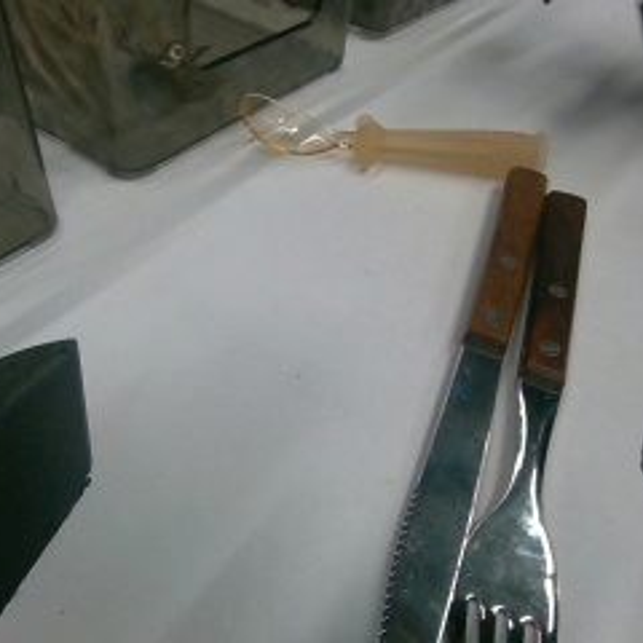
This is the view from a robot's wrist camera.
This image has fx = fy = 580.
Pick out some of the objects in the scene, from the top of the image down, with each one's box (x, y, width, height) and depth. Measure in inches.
transparent grey plastic bin: [8, 0, 343, 177], 7.7 in
beige handled utensil: [238, 94, 309, 86], 10.1 in
knife with wooden handle: [380, 169, 167, 474], 5.5 in
fork with wooden handle: [447, 193, 140, 450], 5.2 in
knife with wooden handle: [520, 193, 67, 201], 7.0 in

